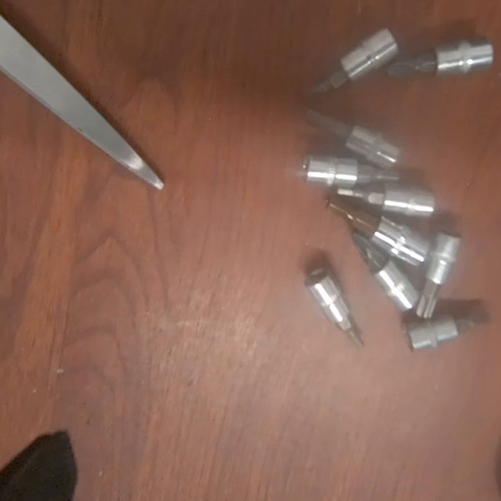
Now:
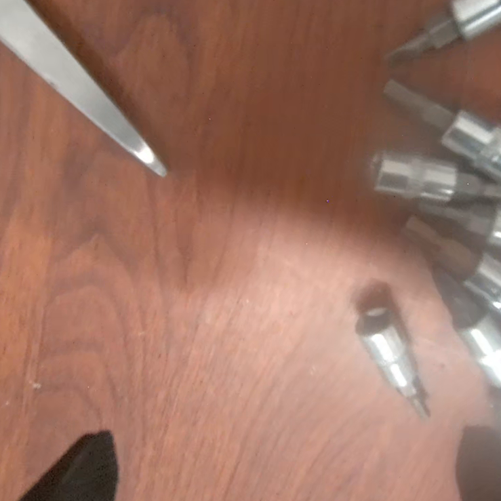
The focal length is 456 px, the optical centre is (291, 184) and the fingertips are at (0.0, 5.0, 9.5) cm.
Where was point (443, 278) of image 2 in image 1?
[358, 239]
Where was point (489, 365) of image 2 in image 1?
[395, 295]
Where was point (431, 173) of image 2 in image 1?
[342, 166]
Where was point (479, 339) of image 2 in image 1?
[385, 277]
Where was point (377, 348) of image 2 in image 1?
[319, 293]
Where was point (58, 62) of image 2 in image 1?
[83, 114]
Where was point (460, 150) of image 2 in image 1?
[358, 150]
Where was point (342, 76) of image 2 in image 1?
[278, 109]
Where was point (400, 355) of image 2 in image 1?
[336, 297]
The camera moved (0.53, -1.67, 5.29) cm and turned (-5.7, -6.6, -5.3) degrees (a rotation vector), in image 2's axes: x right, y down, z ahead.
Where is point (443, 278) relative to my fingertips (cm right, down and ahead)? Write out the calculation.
Same point in image 1: (358, 239)
Lens distortion: small
Without the rotation = (358, 239) rotated by (5.7, 6.6, 5.3) degrees = (409, 203)
Shift in y = 203 - 278 = -75 px
Pixels from centre = 203 - 184 = 19 px
Depth = (focal length × move down - pixels from centre × move ahead) / shift = (456 × (-1.67) - 19 × 5.29) / (-75) = (-761.52 - 100.51) / (-75) = -862.03 / (-75) = 11.5 cm
Right of the camera ≈ 3.8 cm
Down from the camera ≈ 2.2 cm
Offset = (right, down, depth) - fingertips = (3.8, 2.2, 11.5) - (0.0, 5.0, 9.5) = (3.8, -2.8, 2.0) cm
Would closing now pinch that exact spot? no
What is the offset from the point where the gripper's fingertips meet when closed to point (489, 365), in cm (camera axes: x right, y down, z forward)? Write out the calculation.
Same point in image 1: (395, 295)
Lens distortion: small
Without the rotation = (395, 295) rotated by (5.7, 6.6, 5.3) degrees = (440, 262)
Shift in y = 262 - 365 = -103 px
Pixels from centre = 262 - 184 = 78 px
Depth = (focal length × move down - pixels from centre × move ahead) / shift = (456 × (-1.67) - 78 × 5.29) / (-103) = (-761.52 - 412.62) / (-103) = -1174.14 / (-103) = 11.4 cm
Right of the camera ≈ 5.0 cm
Down from the camera ≈ 4.3 cm
Offset = (right, down, depth) - fingertips = (5.0, 4.3, 11.4) - (0.0, 5.0, 9.5) = (5.0, -0.7, 1.9) cm
Would closing now pinch that exact spot? no
